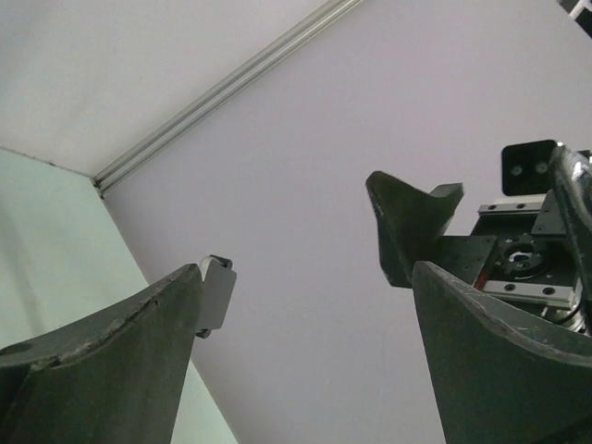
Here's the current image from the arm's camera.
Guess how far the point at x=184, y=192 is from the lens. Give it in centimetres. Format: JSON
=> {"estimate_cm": 83.6}
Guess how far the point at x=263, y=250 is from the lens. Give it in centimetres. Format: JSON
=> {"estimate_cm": 78.6}
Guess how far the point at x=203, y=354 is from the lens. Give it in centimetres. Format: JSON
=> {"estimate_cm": 77.8}
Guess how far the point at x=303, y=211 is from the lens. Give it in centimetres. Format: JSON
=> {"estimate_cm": 78.0}
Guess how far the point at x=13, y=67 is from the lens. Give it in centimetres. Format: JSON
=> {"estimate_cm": 54.2}
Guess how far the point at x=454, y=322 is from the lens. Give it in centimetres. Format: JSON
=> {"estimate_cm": 10.6}
